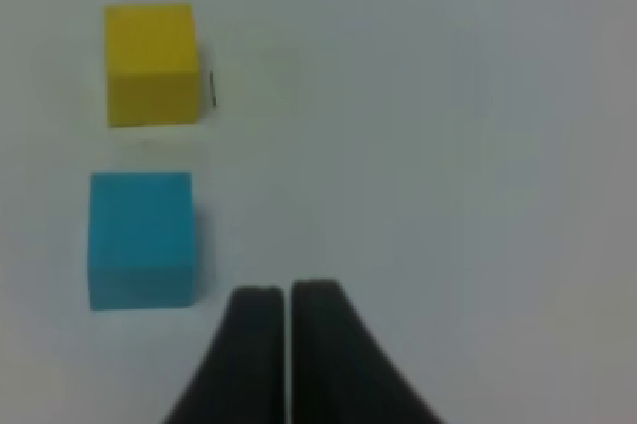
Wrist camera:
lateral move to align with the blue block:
4.0 centimeters left
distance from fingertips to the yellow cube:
27.6 centimeters
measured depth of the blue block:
34.3 centimeters
